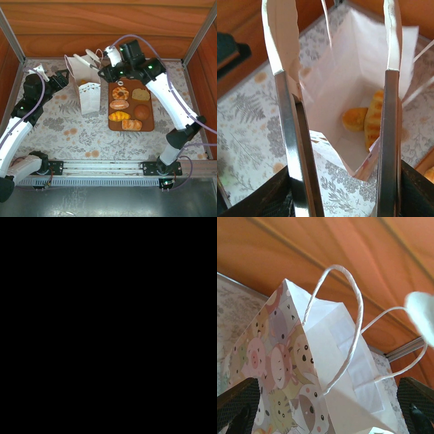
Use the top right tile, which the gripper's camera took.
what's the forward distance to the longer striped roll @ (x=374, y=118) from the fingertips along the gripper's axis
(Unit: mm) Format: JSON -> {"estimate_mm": 266}
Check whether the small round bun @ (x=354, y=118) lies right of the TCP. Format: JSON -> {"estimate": true}
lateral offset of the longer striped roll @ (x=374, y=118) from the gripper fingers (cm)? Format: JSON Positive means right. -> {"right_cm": 6.7}
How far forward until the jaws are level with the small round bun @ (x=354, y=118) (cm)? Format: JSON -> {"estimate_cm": 28.5}
